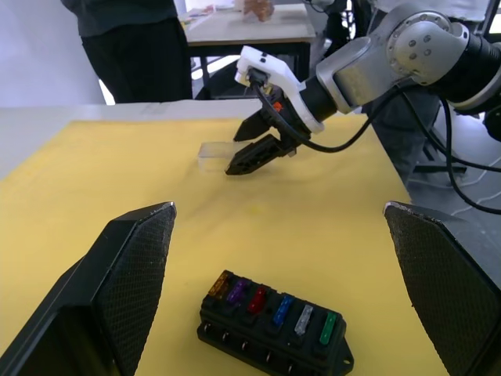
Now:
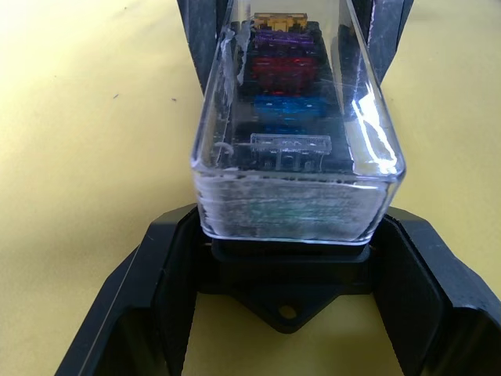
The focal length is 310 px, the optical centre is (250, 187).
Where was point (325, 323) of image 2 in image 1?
out of view
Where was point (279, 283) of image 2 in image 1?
out of view
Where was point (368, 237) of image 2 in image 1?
out of view
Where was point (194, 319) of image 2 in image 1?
out of view
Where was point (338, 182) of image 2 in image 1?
out of view
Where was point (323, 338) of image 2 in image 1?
out of view
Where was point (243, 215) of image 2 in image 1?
out of view
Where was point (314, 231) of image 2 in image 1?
out of view
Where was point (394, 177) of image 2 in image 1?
out of view
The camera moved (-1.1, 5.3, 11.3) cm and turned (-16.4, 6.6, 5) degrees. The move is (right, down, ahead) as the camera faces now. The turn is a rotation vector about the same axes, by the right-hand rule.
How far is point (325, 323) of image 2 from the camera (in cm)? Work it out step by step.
Match in image 1: out of view, so can't triangulate
Estimated depth ~ 8.6 cm
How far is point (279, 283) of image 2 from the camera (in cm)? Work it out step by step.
Match in image 1: out of view, so can't triangulate
Estimated depth ~ 7.7 cm
